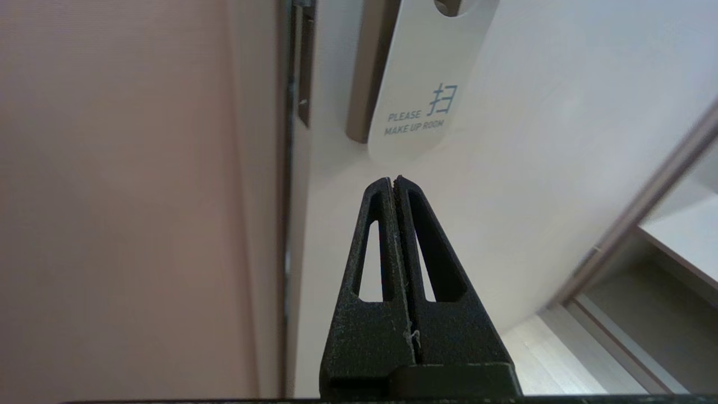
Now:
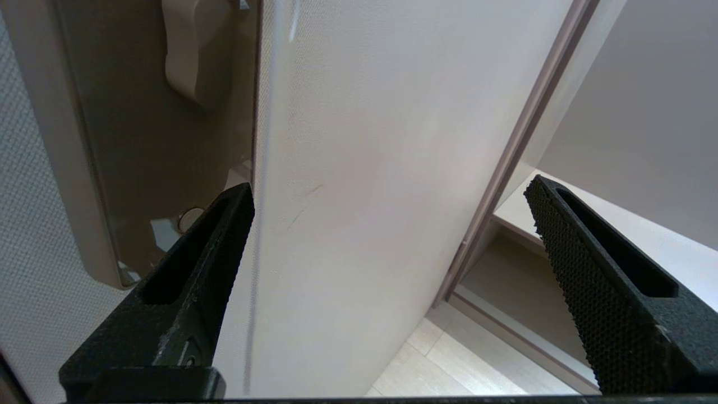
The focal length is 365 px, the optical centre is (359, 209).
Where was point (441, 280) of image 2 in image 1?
[562, 282]
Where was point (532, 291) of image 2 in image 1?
[674, 328]
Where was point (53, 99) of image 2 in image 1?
[366, 45]
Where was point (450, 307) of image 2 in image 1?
[567, 313]
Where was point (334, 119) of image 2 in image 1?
[484, 83]
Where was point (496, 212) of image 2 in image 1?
[644, 226]
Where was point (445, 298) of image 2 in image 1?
[564, 304]
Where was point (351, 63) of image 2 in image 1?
[504, 45]
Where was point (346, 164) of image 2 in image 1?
[486, 119]
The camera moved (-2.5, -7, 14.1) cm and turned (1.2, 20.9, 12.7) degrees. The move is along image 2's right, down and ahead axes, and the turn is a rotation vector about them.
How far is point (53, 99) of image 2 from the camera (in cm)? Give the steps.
In image 1: (366, 45)
Lens distortion: small
With the camera's turn undone = (366, 45) rotated by (-1.2, -20.9, -12.7) degrees = (190, 59)
Parallax in x = 190 - 53 = 137 px
Pixels from centre = 190 - 359 = -169 px
Depth = (focal length × move right - pixels from centre × move ahead) / parallax = (365 × (-2.5) - (-169) × 14.1) / 137 = (-912.5 - (-2382.9)) / 137 = 1470.4 / 137 = 10.7 cm
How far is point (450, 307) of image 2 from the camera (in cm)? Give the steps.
In image 1: (567, 313)
Lens distortion: small
With the camera's turn undone = (567, 313) rotated by (-1.2, -20.9, -12.7) degrees = (432, 279)
Parallax in y = 279 - 307 = -28 px
Pixels from centre = 279 - 209 = 70 px
Depth = (focal length × move down - pixels from centre × move ahead) / parallax = (365 × (-7) - 70 × 14.1) / (-28) = (-2555 - 987) / (-28) = -3542 / (-28) = 126.5 cm
